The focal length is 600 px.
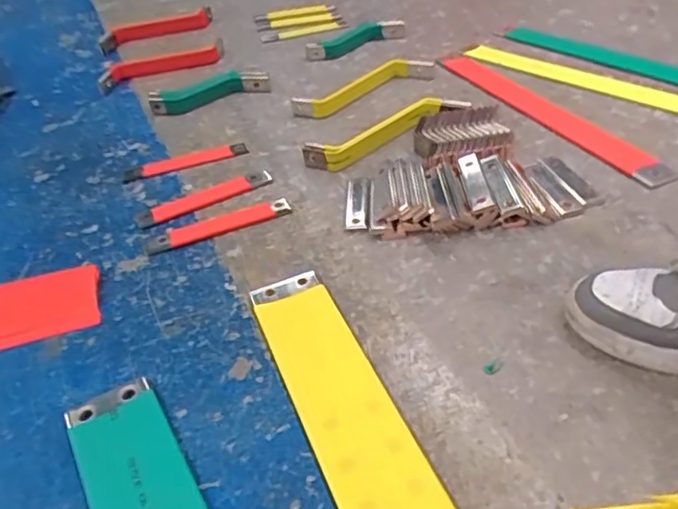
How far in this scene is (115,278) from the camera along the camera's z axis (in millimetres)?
702

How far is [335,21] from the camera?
1.245 meters

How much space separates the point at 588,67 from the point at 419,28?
359 millimetres

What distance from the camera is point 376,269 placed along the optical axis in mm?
668

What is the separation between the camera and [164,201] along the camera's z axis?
0.803m

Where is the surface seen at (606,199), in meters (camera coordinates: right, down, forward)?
(0.324, -0.066, 0.722)

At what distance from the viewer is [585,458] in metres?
0.473

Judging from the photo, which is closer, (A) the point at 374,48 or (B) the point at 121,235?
(B) the point at 121,235

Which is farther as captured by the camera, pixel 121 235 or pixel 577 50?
pixel 577 50

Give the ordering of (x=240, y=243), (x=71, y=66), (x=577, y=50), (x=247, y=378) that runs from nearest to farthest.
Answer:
(x=247, y=378)
(x=240, y=243)
(x=577, y=50)
(x=71, y=66)

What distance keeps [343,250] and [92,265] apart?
11.81 inches

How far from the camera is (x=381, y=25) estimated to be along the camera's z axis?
118.3cm

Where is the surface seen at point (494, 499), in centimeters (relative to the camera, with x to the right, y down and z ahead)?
(12.0, 18.8, 45.7)

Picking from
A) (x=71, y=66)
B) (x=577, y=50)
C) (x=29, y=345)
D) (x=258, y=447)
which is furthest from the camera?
(x=71, y=66)

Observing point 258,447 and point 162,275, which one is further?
point 162,275

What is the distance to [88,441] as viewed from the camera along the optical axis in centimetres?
52.1

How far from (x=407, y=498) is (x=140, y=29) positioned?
1095 mm

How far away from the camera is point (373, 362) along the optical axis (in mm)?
571

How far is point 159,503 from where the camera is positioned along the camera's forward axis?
1.556 feet

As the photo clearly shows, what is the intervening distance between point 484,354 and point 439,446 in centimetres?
10.8

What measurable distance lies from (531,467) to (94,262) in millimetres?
541

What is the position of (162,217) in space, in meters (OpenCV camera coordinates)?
(-0.230, -0.048, 0.778)

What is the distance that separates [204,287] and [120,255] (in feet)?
0.444
